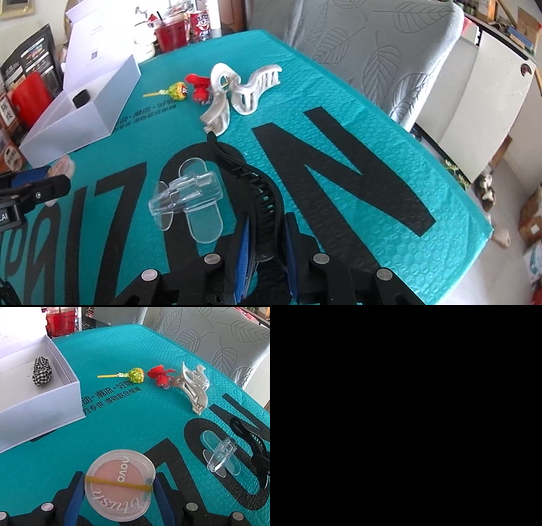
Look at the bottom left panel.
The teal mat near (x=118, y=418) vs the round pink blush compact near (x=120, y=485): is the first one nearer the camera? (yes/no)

no

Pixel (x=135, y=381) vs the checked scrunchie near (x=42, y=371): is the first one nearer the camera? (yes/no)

no

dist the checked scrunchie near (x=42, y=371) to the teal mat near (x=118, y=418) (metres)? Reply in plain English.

A string stretched from the checked scrunchie near (x=42, y=371) to the teal mat near (x=118, y=418) would measure 0.139 metres.

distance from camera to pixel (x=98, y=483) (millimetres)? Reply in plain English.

Along the camera's viewing axis, pixel (x=98, y=483) is 104 millimetres out.

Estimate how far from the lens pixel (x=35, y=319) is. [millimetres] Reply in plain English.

The depth of pixel (x=35, y=319) is 263 millimetres.

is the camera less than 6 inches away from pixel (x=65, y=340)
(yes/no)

no

